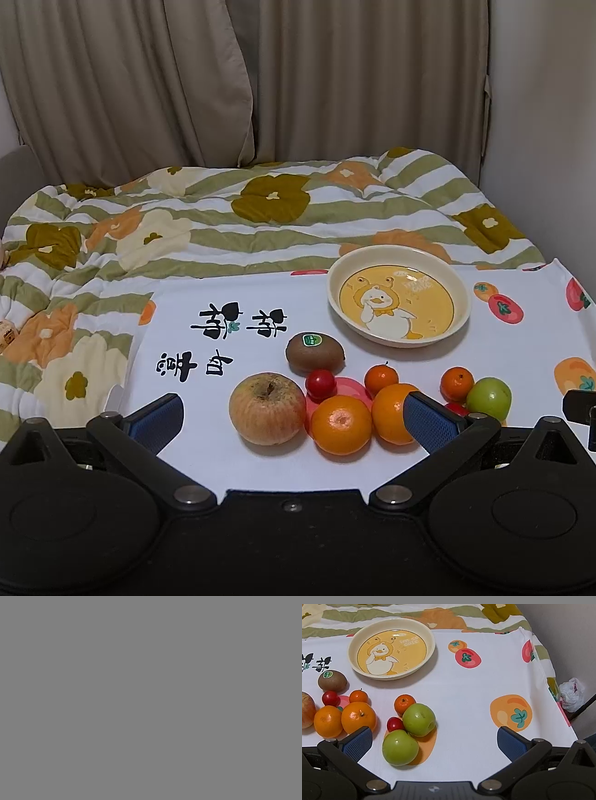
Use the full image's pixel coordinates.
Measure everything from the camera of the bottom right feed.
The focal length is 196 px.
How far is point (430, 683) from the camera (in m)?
0.394
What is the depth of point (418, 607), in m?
0.866
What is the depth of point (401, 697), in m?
0.338
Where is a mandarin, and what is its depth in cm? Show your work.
Location: (405, 705)
Endpoints: (395, 711), (410, 695)
Span in pixels = sqrt((410 - 395)**2 + (711 - 695)**2) = 22 px
Physical span ~ 3.8 cm
Distance from the camera = focal length * physical span / span in pixels = 196 * 3.8 / 22 = 33.9 cm
